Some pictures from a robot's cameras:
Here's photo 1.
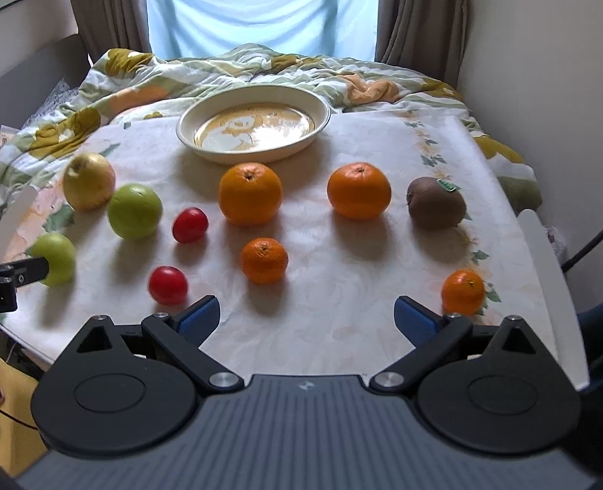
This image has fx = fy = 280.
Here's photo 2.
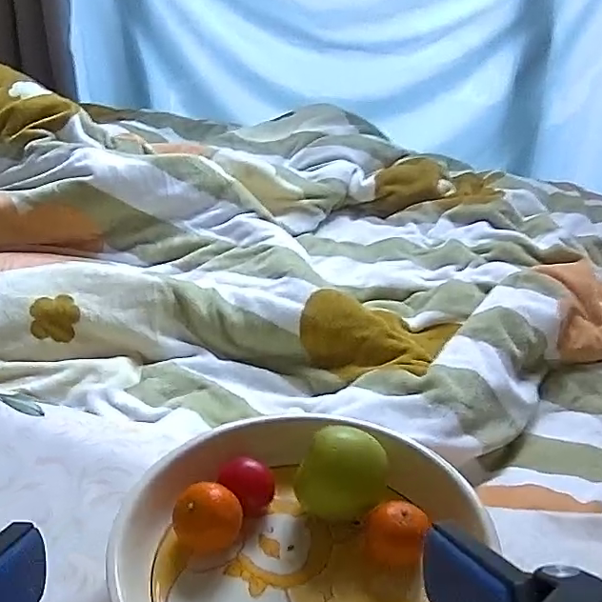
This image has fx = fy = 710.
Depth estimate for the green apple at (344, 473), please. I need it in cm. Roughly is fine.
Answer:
36 centimeters
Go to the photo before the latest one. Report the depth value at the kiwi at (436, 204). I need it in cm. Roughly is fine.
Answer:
23 centimeters
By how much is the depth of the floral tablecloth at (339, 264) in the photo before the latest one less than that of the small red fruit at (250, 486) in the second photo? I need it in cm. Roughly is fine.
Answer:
15 centimeters
